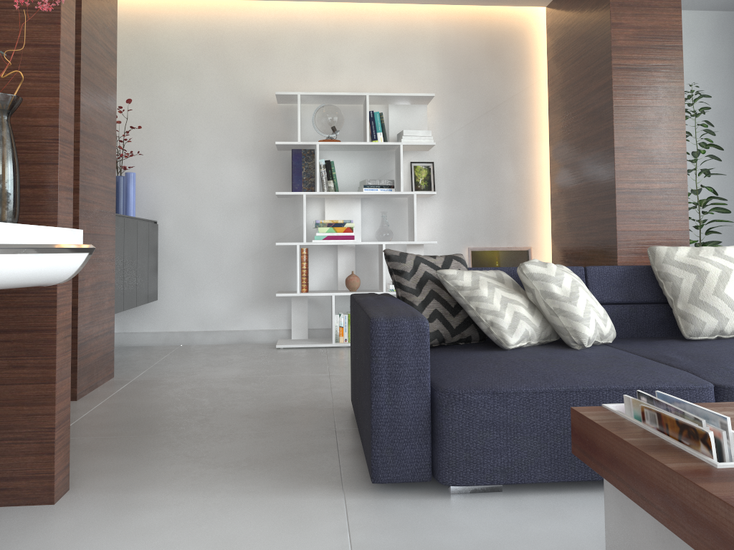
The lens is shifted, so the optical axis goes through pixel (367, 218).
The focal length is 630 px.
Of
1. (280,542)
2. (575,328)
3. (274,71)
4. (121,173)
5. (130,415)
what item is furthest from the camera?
(274,71)

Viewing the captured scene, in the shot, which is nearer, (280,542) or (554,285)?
(280,542)

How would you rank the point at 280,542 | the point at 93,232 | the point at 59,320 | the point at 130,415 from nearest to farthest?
the point at 280,542, the point at 59,320, the point at 130,415, the point at 93,232

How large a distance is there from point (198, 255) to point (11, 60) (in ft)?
9.90

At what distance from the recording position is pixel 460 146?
492 centimetres

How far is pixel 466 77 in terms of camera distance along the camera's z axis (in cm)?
495

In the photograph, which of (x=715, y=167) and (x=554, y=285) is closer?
(x=554, y=285)

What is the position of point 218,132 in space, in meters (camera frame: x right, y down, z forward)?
(-1.11, -0.65, 4.77)

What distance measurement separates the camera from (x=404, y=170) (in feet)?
16.0

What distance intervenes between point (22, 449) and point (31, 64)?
107 cm

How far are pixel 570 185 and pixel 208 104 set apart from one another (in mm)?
2712

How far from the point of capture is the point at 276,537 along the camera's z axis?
153 cm

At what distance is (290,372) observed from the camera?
3592 millimetres

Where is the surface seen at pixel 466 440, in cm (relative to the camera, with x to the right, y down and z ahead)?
(28, 61, 175)

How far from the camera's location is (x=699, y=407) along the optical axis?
3.68 ft

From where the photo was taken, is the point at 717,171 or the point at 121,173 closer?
the point at 121,173

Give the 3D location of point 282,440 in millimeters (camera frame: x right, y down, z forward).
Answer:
(-306, 808, 2300)

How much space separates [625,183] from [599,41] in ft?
3.06

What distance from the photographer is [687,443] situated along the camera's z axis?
1107 millimetres

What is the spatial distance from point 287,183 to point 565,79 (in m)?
2.16

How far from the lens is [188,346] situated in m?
4.60

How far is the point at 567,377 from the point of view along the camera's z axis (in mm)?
1868

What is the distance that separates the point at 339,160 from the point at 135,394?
2367 millimetres
